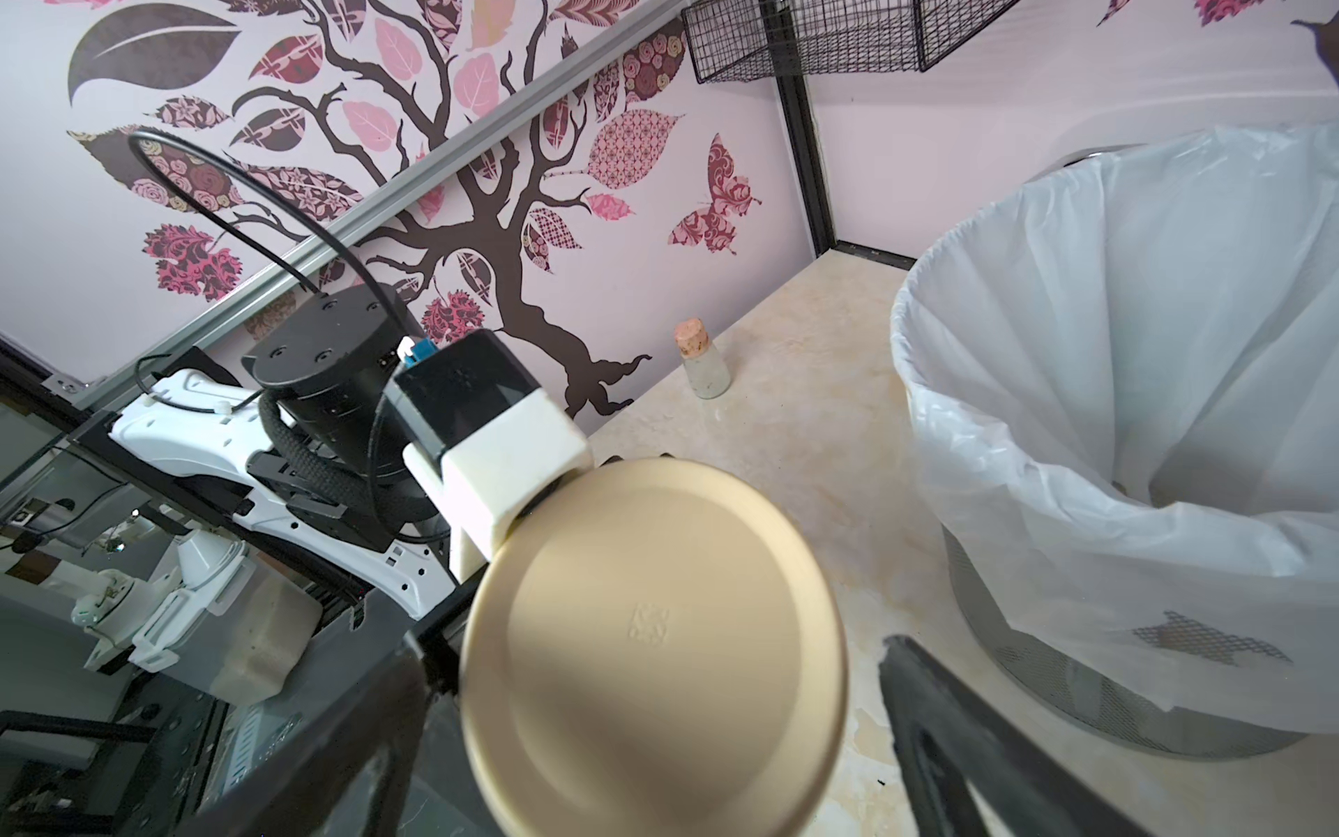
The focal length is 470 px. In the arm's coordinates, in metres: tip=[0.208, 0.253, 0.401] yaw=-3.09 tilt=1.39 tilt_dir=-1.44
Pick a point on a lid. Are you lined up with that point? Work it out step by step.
Lid: pixel (653, 669)
Where the gripper would land if lowered straight down: (655, 670)
Offset right in the image ≈ 0.000 m
Offset up in the image ≈ 0.000 m
Image right, in the arm's axes = (cos(yaw), sin(yaw)) = (cos(-3.09), sin(-3.09)) = (-0.999, -0.052)
Image up, in the arm's axes = (-sin(yaw), cos(yaw)) = (0.052, -0.999)
Move = offset right × image right + offset up × image up = 0.000 × (-0.999, -0.052) + 0.000 × (0.052, -0.999) = (0.000, 0.000) m
Target = tip + move = (0.208, 0.253) + (0.000, 0.000) = (0.208, 0.253) m
Distance to move = √(0.000² + 0.000²) = 0.000 m
Lined up (within 0.02 m)? 0.000 < 0.02, so yes
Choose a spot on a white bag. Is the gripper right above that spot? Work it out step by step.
White bag: pixel (1118, 321)
Where the gripper would land if lowered straight down: (655, 670)
Offset right in the image ≈ 0.274 m
Offset up in the image ≈ 0.249 m
Image right, in the arm's axes = (cos(yaw), sin(yaw)) = (cos(-3.09), sin(-3.09)) = (-0.999, -0.052)
Image up, in the arm's axes = (-sin(yaw), cos(yaw)) = (0.052, -0.999)
Move = offset right × image right + offset up × image up = 0.274 × (-0.999, -0.052) + 0.249 × (0.052, -0.999) = (-0.261, -0.263) m
Target = tip + move = (0.208, 0.253) + (-0.261, -0.263) = (-0.053, -0.010) m
Distance to move = √((-0.261)² + (-0.263)²) = 0.371 m
Lined up (within 0.02 m)? 0.371 ≥ 0.02, so no
